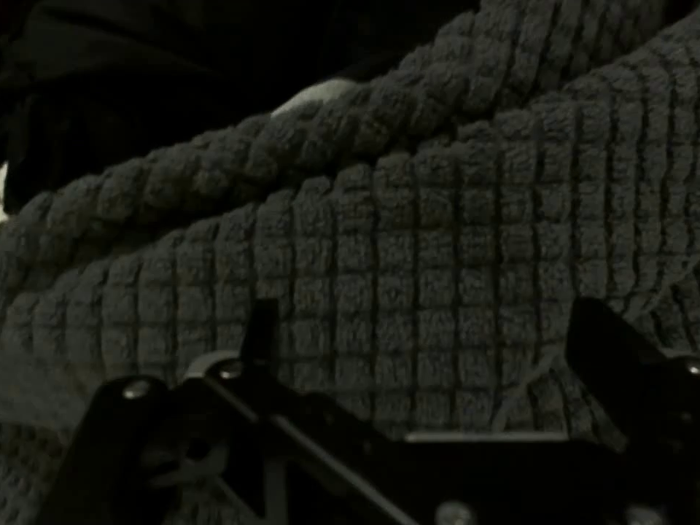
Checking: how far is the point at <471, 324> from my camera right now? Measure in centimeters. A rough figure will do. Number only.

17

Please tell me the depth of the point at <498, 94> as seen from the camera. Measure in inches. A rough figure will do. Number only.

7

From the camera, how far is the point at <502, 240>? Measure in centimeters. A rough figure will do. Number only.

17

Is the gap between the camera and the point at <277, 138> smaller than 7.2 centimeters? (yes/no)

No.

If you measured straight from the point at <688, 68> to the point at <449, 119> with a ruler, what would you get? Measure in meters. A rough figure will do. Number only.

0.08

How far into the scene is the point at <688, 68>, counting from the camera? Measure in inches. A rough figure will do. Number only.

7

